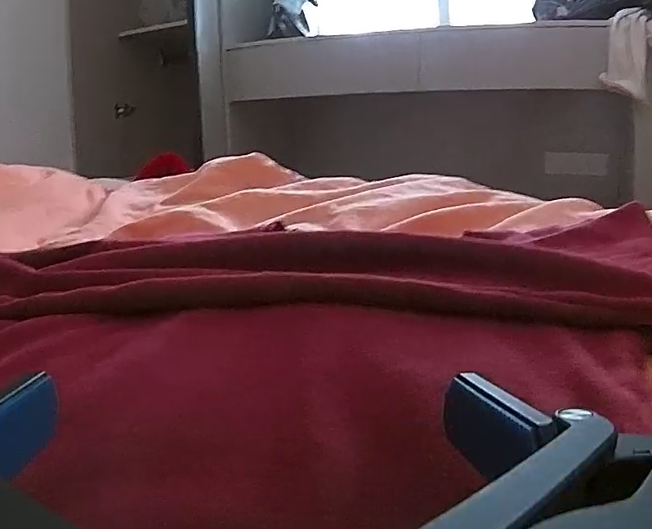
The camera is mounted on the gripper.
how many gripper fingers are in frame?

Two gripper fingers are visible, one on each side.

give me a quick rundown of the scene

A dark red cloth fills the foreground between the gripper fingers, with rumpled peach-colored fabric behind it. Further back there's a ledge under a bright window, with a dark bag and a pale cloth at its right end. An open cupboard or shelf area is on the left.

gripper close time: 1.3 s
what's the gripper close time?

The gripper close time is 1.3 s.

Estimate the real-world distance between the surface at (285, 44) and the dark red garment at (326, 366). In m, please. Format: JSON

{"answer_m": 1.9}

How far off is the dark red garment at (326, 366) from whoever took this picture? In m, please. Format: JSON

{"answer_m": 0.2}

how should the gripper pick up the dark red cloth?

Pinch one of the raised folds gently and lift slowly so the cloth doesn't snag or drag.

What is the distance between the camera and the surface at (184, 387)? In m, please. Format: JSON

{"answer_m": 0.2}

